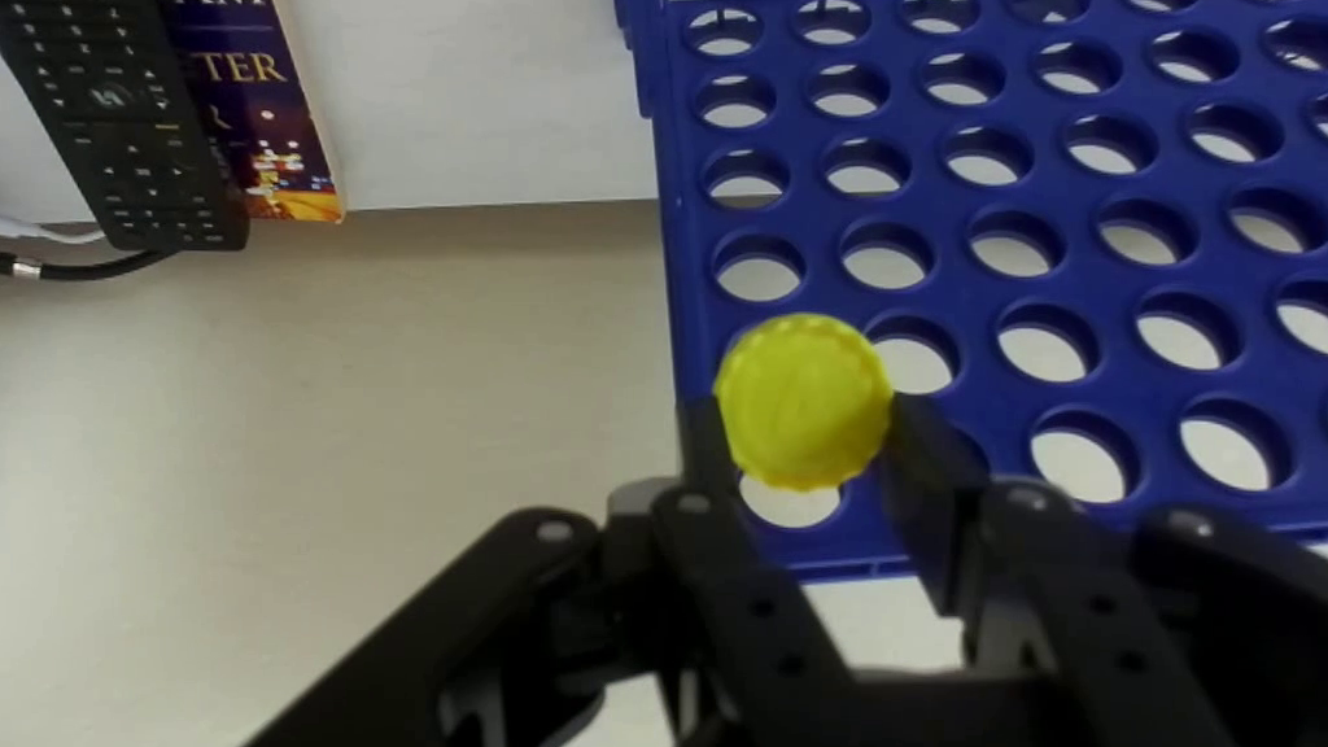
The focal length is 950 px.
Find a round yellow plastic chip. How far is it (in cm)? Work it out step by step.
Location: (803, 389)
Edges: (782, 317), (830, 487)
Size in the image = sqrt((830 - 782)**2 + (487 - 317)**2) = 177 px
Actual size ~ 3.2 cm
Depth = focal length * actual size / size in the image = 950 * 3.2 / 177 = 17.2 cm
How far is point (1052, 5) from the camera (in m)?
0.311
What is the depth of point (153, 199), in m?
0.374
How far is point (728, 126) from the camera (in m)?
0.299
